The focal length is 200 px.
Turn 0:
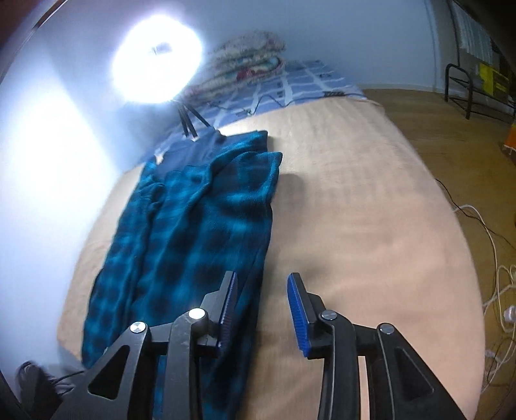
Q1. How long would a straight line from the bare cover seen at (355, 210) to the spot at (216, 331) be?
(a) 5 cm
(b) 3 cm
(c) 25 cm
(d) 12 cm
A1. (c) 25 cm

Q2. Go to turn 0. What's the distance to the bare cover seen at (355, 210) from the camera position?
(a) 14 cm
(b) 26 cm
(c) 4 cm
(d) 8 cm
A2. (b) 26 cm

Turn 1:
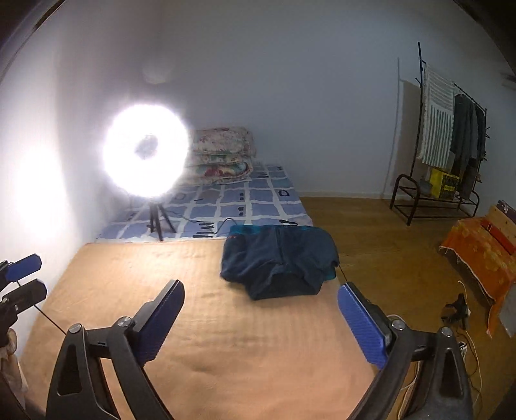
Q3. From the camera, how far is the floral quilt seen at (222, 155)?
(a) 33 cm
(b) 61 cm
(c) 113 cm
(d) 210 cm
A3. (c) 113 cm

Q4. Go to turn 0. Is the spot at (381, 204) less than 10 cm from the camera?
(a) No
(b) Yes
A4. (a) No

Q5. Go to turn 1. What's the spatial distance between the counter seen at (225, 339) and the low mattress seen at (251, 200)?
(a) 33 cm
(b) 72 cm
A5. (b) 72 cm

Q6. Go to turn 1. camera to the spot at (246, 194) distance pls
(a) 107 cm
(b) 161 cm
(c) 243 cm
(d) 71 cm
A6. (a) 107 cm

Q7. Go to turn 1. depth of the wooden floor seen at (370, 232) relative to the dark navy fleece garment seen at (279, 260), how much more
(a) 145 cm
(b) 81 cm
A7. (b) 81 cm

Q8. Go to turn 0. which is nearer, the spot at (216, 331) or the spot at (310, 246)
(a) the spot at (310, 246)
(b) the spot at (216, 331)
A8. (b) the spot at (216, 331)

